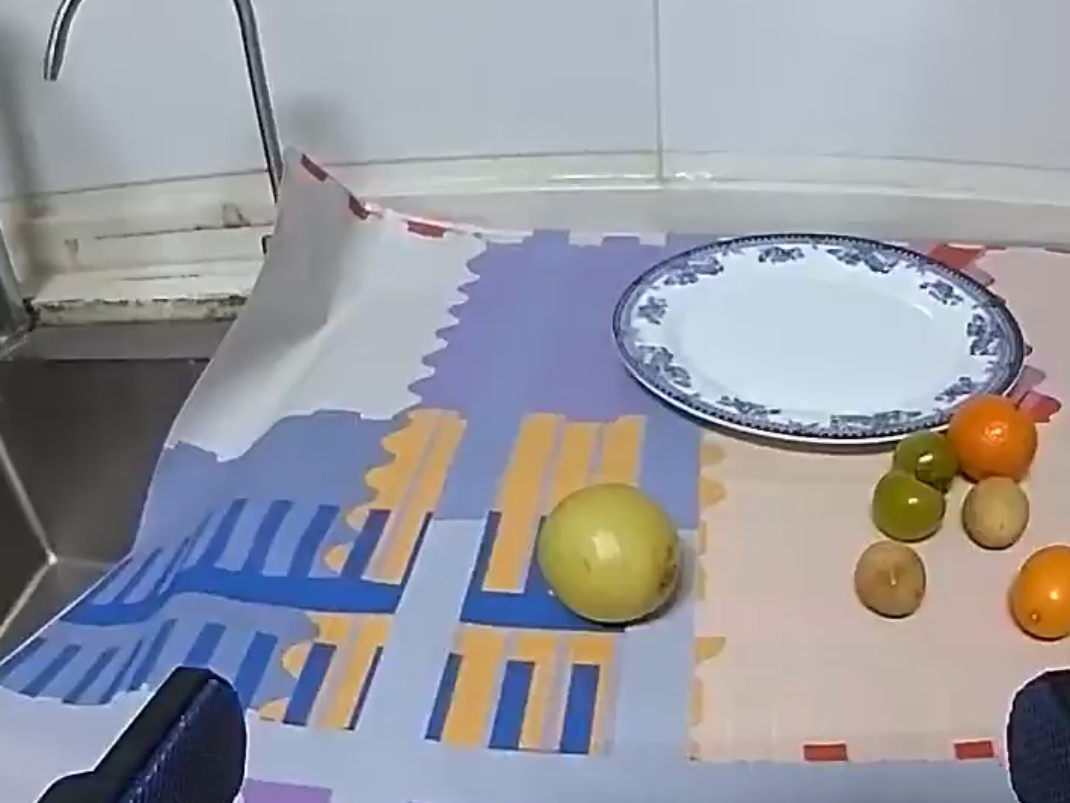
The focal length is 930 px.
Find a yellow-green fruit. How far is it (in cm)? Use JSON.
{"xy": [607, 548], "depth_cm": 31.4}
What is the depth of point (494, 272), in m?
0.57
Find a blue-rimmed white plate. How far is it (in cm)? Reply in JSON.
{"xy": [791, 337], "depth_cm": 49.4}
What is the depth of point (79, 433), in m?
0.50
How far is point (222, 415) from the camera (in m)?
0.47
